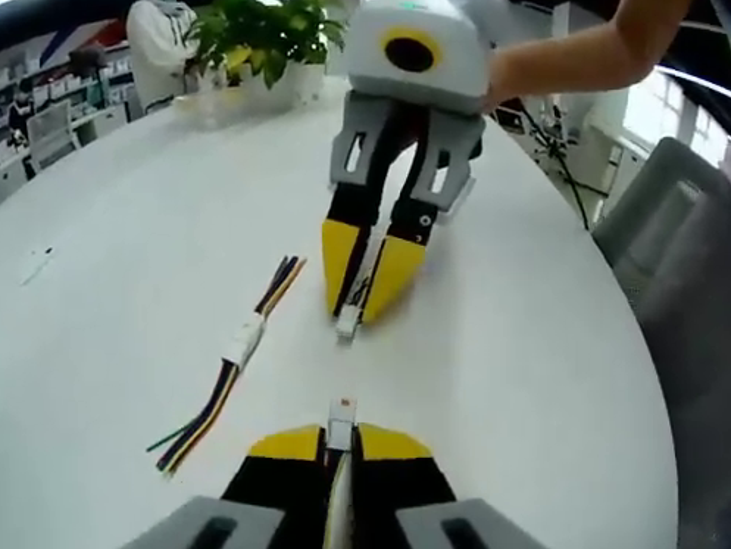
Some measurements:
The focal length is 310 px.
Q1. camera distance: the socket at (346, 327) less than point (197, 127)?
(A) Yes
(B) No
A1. A

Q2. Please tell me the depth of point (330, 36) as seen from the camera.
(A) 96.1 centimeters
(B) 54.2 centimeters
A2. B

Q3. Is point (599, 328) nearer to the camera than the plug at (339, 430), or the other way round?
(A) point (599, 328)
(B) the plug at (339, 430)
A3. B

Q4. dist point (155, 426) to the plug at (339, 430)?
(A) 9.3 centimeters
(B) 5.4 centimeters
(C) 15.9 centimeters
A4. A

